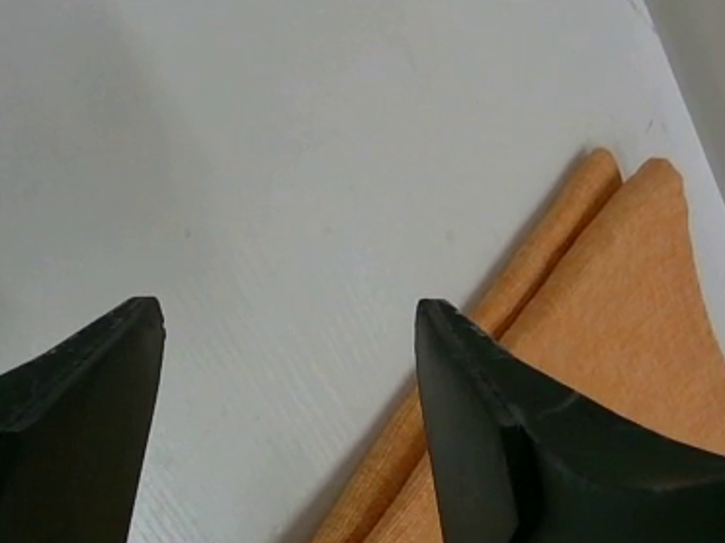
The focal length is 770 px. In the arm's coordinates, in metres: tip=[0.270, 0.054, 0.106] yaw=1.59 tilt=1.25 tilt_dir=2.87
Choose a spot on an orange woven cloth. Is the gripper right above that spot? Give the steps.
Orange woven cloth: at (595, 299)
Spot straight below the gripper: (78, 354)
Gap right in the picture ~ 0.250 m
Gap up in the picture ~ 0.039 m
Picture right, in the arm's axes = (cos(yaw), sin(yaw)) = (cos(1.59), sin(1.59)) = (-0.019, 1.000)
Picture up, in the arm's axes = (-sin(yaw), cos(yaw)) = (-1.000, -0.019)
Move = gap right * picture right + gap up * picture up = 0.250 * (-0.019, 1.000) + 0.039 * (-1.000, -0.019) = (-0.044, 0.249) m
Target = tip + move = (0.270, 0.054) + (-0.044, 0.249) = (0.226, 0.303) m
Distance to move = sqrt((-0.044)**2 + 0.249**2) = 0.253 m
Lined up (within 0.02 m)? 0.253 >= 0.02, so no
